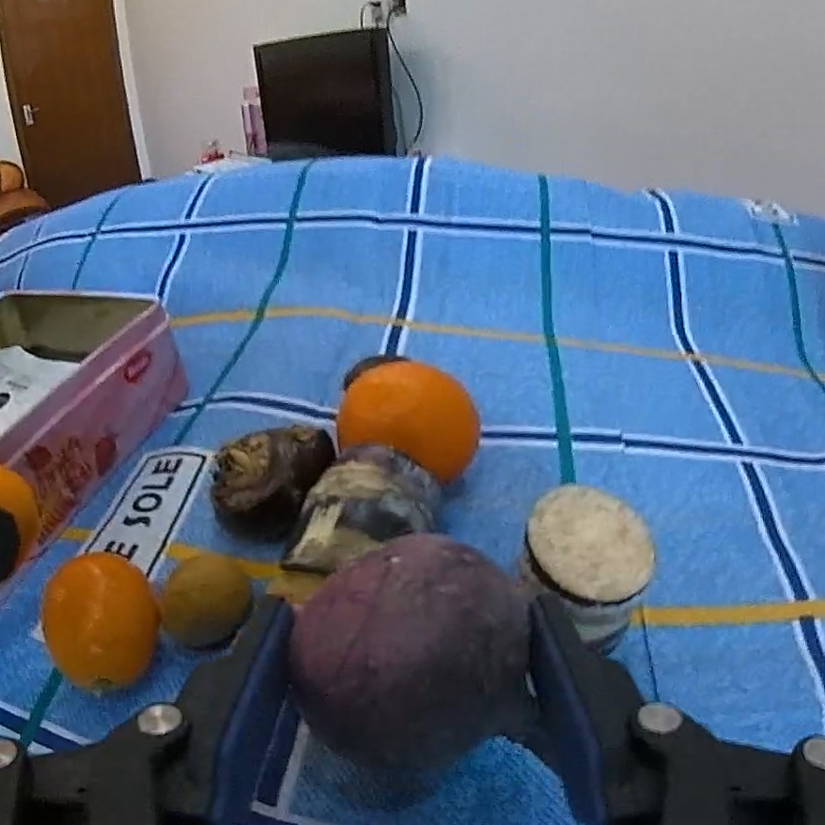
distance from the blue checked cloth @ (801, 607) to the purple round fruit @ (411, 649) is roughly 5.5 inches
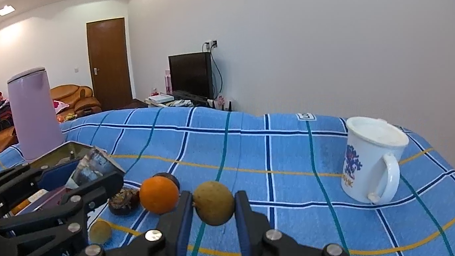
distance from the yellow-brown fruit @ (213, 197) to the white printed mug @ (376, 144) is roughly 8.0 inches
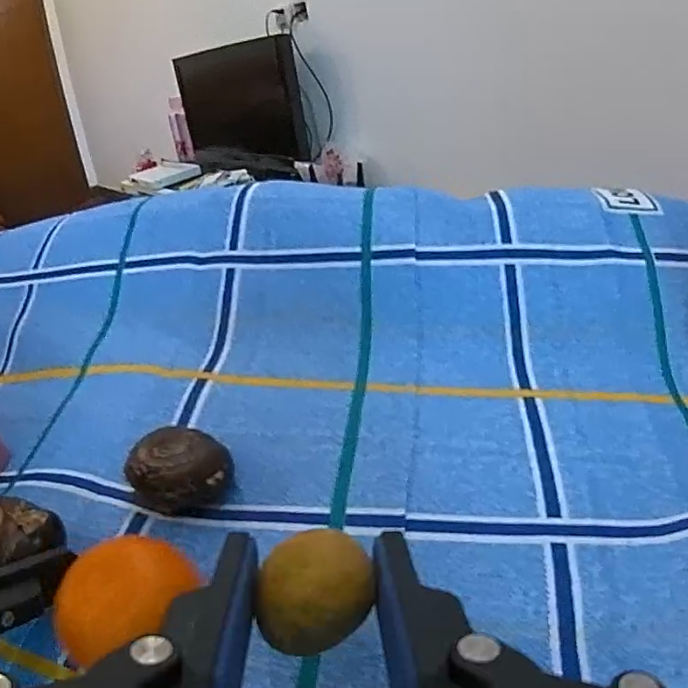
distance from the dark fruit @ (177, 468) to the small yellow-green fruit @ (318, 579) is roughly 3.9 inches
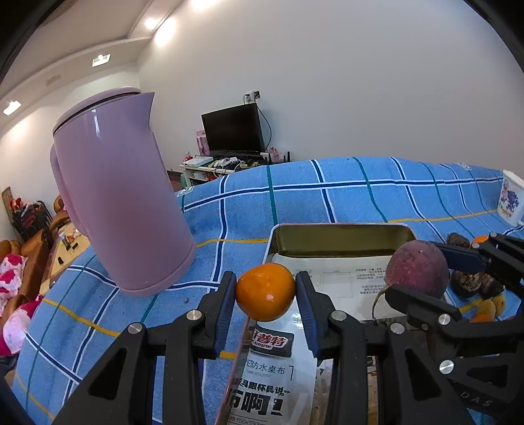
distance from the blue checked cloth @ (237, 208) to the purple fruit @ (417, 266) is roughly 9.6 inches
